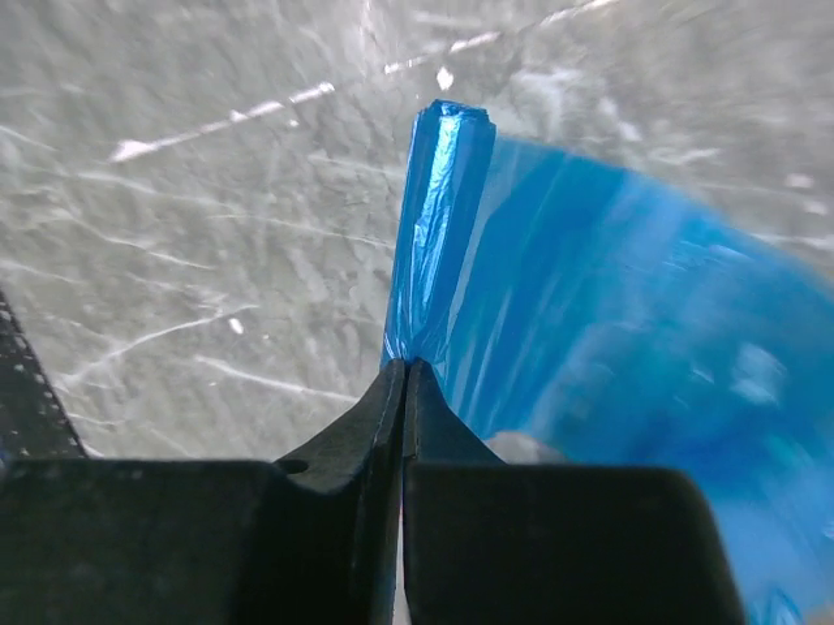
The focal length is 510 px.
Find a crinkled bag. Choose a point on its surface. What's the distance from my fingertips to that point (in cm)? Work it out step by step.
Where the fingertips would meet: pixel (408, 373), depth ≈ 14.9 cm
Crinkled bag: pixel (587, 311), depth ≈ 19.5 cm
Ahead = object depth - fingertip depth = 19.5 - 14.9 = 4.6 cm
Right of the fingertips ≈ 6.6 cm
Down from the fingertips ≈ -1.8 cm
Straight-line distance = √(ahead² + right² + down²) = √(4.6² + 6.6² + (-1.8)²) = 8.2 cm
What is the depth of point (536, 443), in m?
0.221
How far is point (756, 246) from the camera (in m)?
0.174
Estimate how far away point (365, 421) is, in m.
0.098
